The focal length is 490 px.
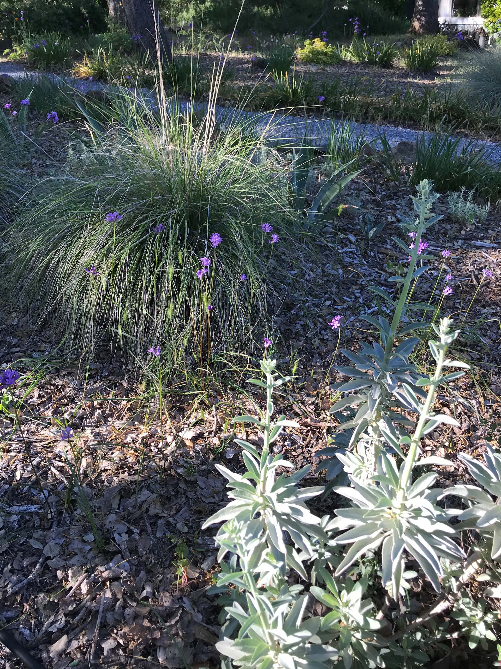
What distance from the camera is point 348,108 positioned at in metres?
6.18

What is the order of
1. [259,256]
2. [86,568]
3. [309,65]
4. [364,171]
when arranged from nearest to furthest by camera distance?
1. [86,568]
2. [259,256]
3. [364,171]
4. [309,65]

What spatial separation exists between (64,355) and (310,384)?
1258 mm

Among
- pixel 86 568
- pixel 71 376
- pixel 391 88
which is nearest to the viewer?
pixel 86 568

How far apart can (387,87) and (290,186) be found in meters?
5.96

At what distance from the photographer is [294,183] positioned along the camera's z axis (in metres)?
3.17

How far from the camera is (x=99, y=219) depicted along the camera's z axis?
271 centimetres

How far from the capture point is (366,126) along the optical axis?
4016mm

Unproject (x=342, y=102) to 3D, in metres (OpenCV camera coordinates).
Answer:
(1.14, -2.87, 6.03)

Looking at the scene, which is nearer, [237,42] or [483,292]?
[483,292]

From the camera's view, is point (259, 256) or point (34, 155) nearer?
point (259, 256)

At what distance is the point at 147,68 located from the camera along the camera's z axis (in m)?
7.87

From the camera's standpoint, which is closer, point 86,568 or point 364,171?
point 86,568

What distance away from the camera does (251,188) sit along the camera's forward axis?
9.49 feet

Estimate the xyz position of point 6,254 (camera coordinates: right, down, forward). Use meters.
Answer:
(-1.53, -0.50, 3.05)

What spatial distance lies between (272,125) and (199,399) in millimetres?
2209

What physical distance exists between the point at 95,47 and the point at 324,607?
9862mm

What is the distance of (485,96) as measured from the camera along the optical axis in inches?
269

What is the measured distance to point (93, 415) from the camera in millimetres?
2182

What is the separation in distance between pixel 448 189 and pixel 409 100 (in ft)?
10.7

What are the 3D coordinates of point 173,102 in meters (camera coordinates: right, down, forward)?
(-0.75, -2.25, 4.71)

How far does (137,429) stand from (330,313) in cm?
126

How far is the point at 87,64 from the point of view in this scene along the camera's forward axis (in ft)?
24.8
